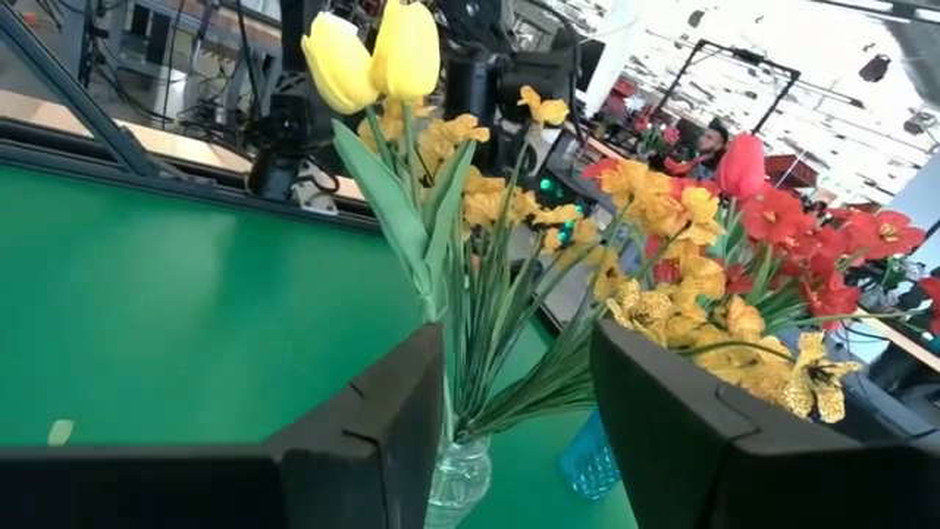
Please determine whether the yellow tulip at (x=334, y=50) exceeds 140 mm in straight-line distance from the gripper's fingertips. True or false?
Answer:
True
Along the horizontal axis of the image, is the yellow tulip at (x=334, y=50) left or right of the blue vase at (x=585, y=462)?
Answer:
Left
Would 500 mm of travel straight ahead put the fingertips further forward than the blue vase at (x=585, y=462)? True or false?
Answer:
True
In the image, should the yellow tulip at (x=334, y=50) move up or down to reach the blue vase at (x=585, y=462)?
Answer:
Down
